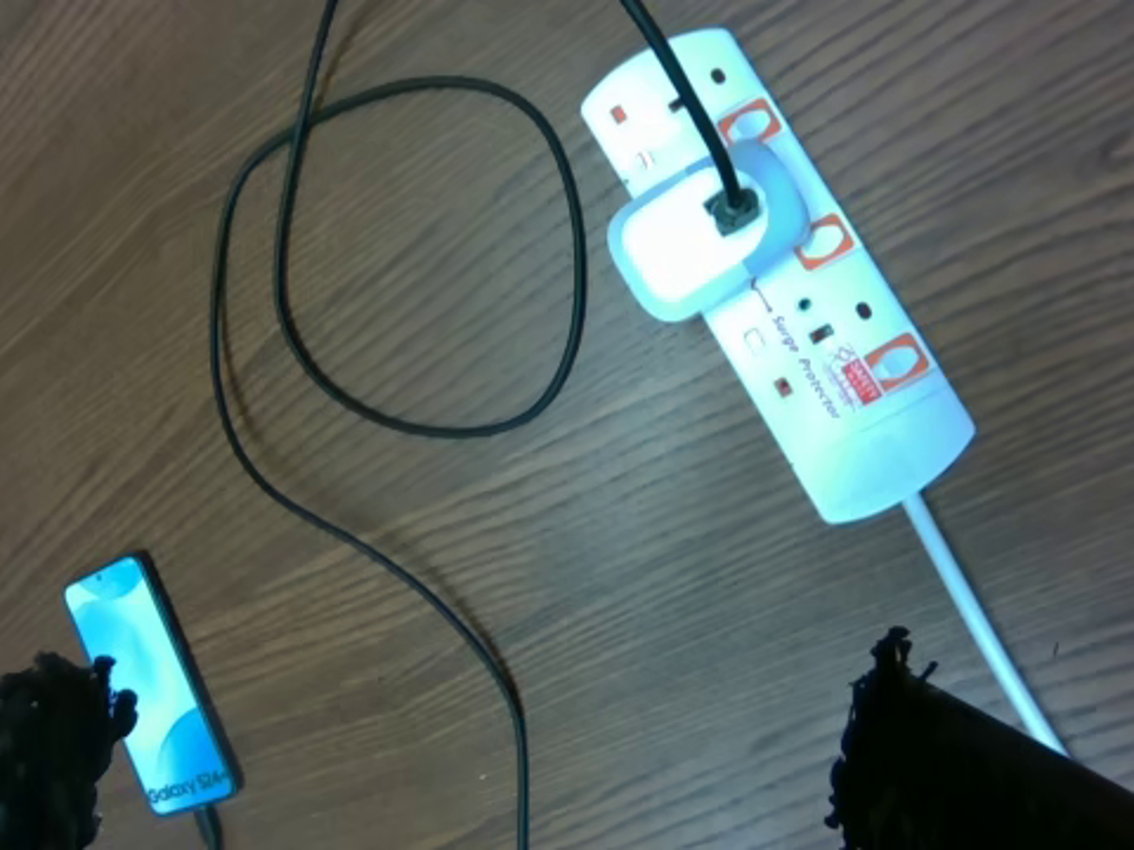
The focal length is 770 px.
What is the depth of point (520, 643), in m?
0.38
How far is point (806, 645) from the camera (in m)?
0.34
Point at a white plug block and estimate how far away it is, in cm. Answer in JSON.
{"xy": [825, 345], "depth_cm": 29.6}
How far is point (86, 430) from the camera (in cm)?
47.6
